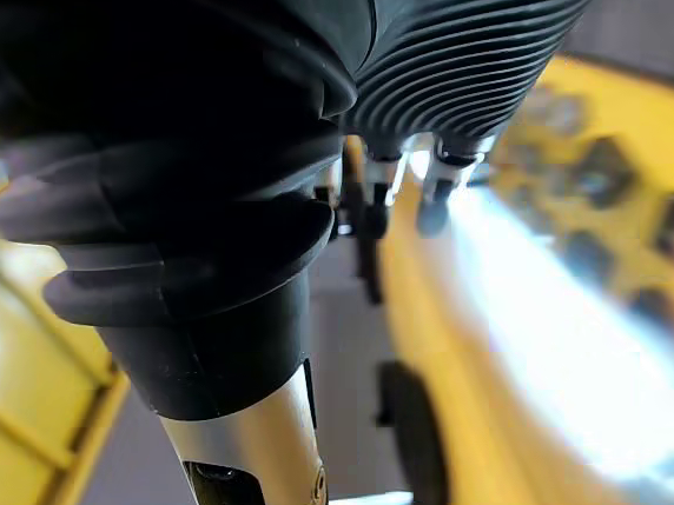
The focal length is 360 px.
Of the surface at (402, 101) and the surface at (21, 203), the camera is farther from the surface at (402, 101).
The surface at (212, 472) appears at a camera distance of 0.066 m.
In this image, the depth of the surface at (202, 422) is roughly 0.062 m.
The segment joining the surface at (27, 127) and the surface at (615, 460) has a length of 0.241 m.
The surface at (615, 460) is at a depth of 0.168 m.
